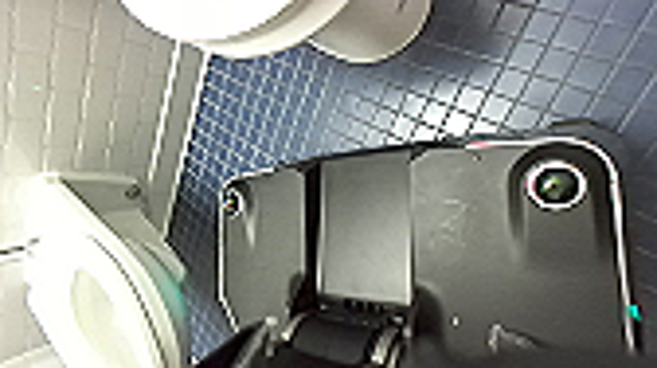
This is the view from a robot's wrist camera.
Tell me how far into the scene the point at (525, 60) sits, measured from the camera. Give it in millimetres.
Somewhere near 645 millimetres.
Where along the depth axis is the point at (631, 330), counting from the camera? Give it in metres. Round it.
0.36 metres from the camera.
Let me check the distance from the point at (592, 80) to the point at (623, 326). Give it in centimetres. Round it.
Just about 44 centimetres.
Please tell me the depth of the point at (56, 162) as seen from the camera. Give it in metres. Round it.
0.93 metres from the camera.
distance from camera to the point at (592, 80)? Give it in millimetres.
It's 593 millimetres away.
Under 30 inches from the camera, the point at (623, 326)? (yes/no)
Yes
